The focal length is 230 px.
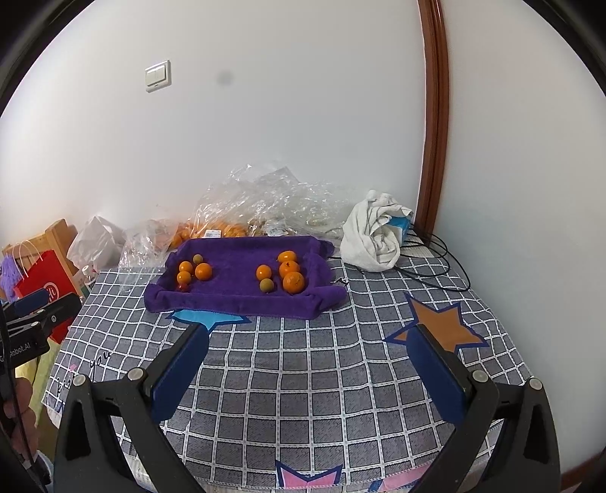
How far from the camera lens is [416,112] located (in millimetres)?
536

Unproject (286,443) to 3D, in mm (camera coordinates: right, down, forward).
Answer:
(-26, 230, 223)

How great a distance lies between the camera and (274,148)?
59.4 centimetres

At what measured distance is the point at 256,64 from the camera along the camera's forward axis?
451 mm

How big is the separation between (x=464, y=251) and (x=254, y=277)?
53.8 cm

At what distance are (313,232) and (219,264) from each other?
0.248 metres

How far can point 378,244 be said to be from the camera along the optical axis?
19.13 inches

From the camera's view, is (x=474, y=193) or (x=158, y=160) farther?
(x=158, y=160)

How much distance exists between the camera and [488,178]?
39.4cm

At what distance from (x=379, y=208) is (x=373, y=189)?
200mm

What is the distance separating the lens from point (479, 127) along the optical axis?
37.7 centimetres

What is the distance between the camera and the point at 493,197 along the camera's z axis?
15.29 inches

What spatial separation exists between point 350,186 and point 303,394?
569 millimetres

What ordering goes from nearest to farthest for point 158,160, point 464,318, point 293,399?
point 293,399, point 464,318, point 158,160

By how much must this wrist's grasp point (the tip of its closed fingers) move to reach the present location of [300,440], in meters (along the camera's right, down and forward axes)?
(-0.010, 0.190, 0.097)

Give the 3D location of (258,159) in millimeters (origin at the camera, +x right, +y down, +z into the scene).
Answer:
(-138, -278, 607)

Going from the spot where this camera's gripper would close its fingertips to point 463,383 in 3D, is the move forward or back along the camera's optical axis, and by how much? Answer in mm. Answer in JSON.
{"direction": "back", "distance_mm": 69}

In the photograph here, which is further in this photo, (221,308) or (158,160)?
(158,160)

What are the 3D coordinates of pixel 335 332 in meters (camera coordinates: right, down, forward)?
(0.046, 0.122, 0.368)

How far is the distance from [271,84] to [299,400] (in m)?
0.693

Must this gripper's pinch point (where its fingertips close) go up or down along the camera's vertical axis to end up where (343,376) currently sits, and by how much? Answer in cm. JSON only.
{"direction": "down", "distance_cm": 13.1}

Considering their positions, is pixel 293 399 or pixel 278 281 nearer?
pixel 293 399

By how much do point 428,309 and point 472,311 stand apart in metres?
0.109

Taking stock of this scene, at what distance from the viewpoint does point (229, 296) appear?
39.4 centimetres

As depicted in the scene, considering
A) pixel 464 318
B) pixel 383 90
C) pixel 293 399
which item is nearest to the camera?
pixel 293 399

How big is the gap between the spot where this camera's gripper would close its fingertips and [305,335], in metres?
0.252

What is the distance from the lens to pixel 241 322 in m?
0.393
